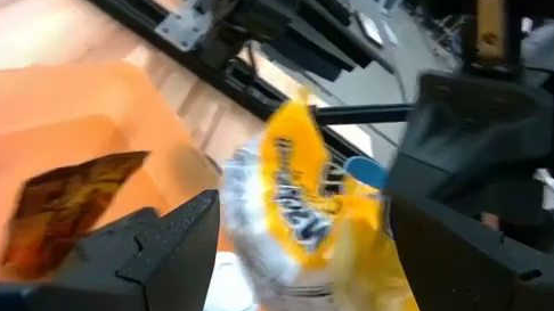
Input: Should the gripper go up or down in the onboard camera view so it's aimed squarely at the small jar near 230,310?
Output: down
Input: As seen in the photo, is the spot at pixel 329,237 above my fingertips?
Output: no
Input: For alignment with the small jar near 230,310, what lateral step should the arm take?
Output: 35 millimetres to the left
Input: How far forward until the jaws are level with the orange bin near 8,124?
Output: ~199 millimetres
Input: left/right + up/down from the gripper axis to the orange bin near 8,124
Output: 236 millimetres to the left, 40 millimetres down
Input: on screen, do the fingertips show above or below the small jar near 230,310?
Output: above
